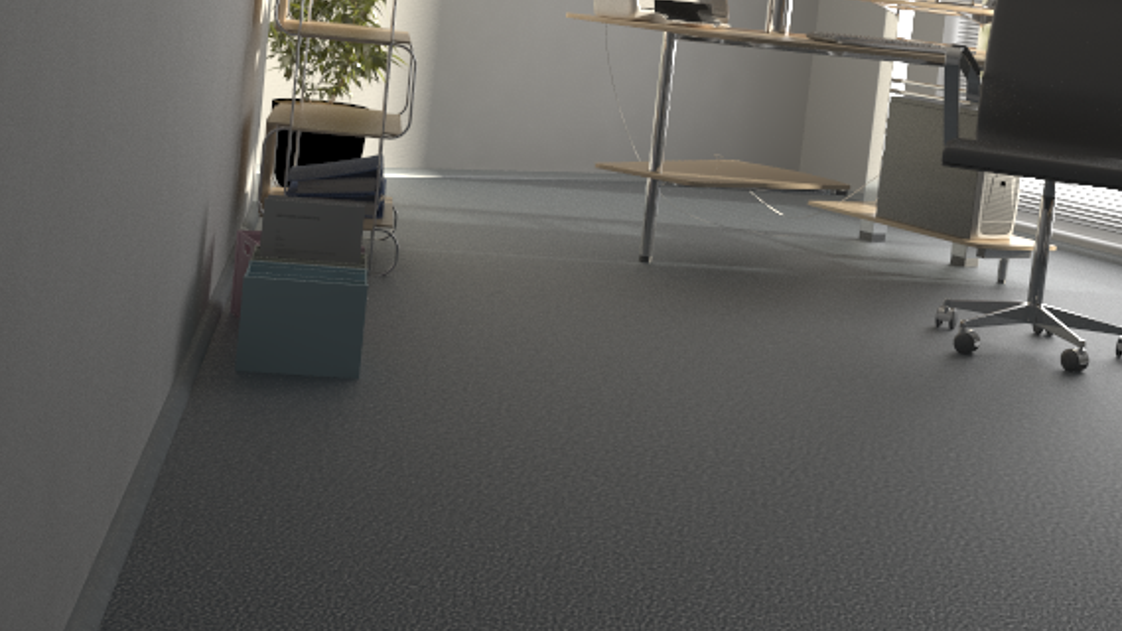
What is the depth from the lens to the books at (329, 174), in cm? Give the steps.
Opposite edges: (287, 187), (382, 175)
True size across the line of sight ≈ 27.1 cm
Size in pixels = √((382 - 287)² + (187 - 175)²) = 96 px
Focal length ≈ 1750 px
Distance from the camera = focal length × true size / size in pixels = 1750 × 27.1 / 96 = 494.0 cm
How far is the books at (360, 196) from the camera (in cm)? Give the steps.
Opposite edges: (285, 196), (381, 198)
True size across the line of sight ≈ 27.1 cm
Size in pixels = √((381 - 285)² + (198 - 196)²) = 96 px
Distance from the camera = focal length × true size / size in pixels = 1750 × 27.1 / 96 = 494.0 cm
